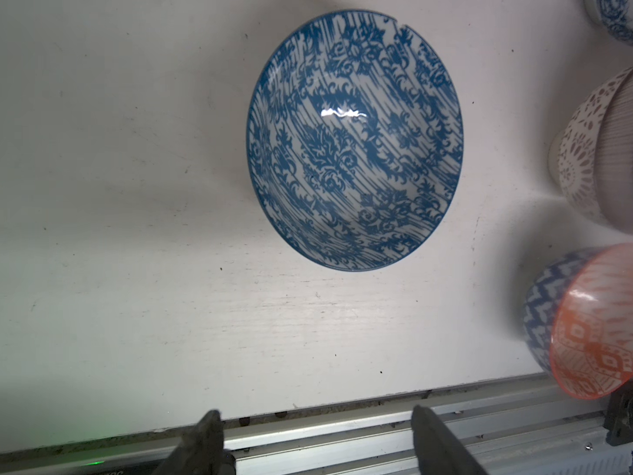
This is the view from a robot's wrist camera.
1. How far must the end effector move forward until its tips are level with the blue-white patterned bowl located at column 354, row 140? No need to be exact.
about 6 in
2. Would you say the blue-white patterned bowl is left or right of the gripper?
right
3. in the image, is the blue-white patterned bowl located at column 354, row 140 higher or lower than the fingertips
higher
